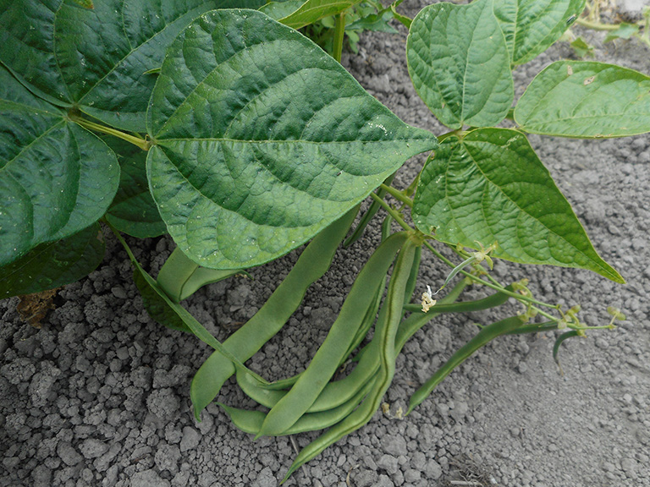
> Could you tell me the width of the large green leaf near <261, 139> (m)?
0.112 meters
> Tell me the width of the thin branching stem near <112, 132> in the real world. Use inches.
0.1 inches
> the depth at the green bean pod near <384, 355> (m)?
0.323 meters
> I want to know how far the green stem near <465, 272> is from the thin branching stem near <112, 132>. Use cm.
18.5 centimeters
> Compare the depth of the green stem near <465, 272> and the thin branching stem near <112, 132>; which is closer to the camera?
the thin branching stem
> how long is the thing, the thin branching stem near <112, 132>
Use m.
0.035 meters
